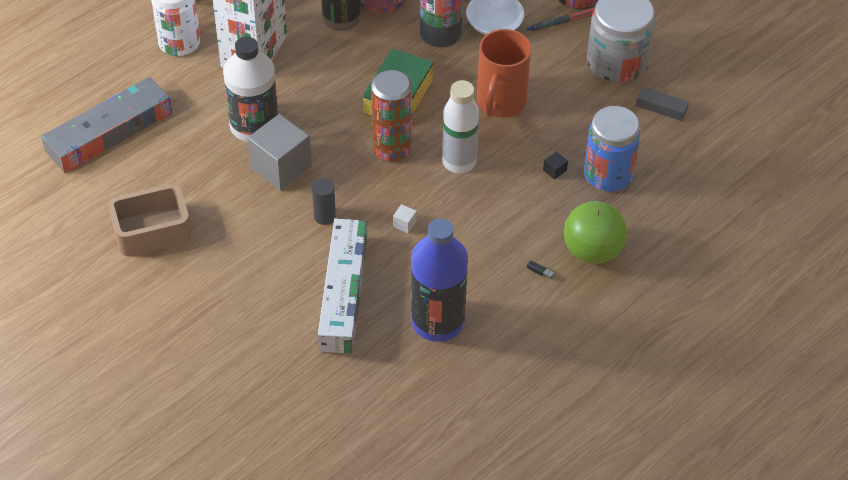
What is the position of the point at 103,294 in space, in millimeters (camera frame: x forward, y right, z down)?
(2241, -410, 70)

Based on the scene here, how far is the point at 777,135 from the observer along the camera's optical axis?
7.923ft

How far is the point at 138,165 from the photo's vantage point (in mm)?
2370

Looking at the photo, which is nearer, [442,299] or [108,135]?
[442,299]

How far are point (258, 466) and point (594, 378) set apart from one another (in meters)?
0.428

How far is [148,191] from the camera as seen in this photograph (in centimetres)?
228.9

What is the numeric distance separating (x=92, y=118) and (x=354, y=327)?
49.2 cm

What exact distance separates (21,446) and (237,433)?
0.259 meters

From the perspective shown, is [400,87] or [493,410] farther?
[400,87]

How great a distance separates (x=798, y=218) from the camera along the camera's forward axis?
2327mm

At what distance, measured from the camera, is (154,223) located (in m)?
2.307

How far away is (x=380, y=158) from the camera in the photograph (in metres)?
2.374

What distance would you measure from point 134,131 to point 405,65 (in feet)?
1.260

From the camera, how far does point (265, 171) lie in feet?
7.680

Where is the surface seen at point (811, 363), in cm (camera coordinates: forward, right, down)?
(218.8, 48.4, 15.4)

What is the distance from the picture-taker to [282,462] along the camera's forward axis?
6.873ft

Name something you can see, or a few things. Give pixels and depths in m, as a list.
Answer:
- bowl (494, 15): 2.543 m
- block (279, 152): 2.302 m
